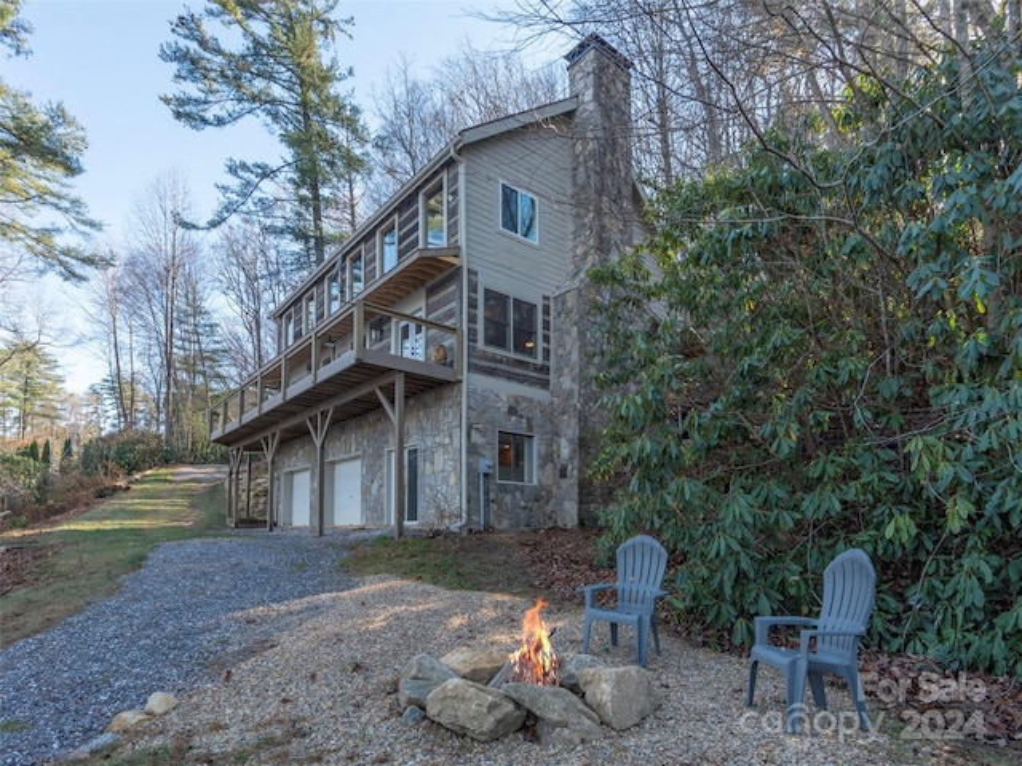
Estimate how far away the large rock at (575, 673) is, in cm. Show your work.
Edges: (560, 665), (606, 665)
Real size ≈ 30.2 cm
Size in pixels = 606 - 560 = 46 px
Focal length ≈ 620 px
Distance = focal length * real size / size in pixels = 620 * 30.2 / 46 = 407.0 cm
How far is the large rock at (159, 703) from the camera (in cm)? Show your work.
Edges: (145, 703), (178, 703)
Real size ≈ 22.1 cm
Size in pixels = 178 - 145 = 33 px
Distance = focal length * real size / size in pixels = 620 * 22.1 / 33 = 415.2 cm
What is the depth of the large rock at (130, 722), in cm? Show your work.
Edges: (105, 731), (147, 714)
Real size ≈ 29.2 cm
Size in pixels = sqrt((147 - 105)^2 + (731 - 714)^2) = 45 px
Distance = focal length * real size / size in pixels = 620 * 29.2 / 45 = 402.3 cm
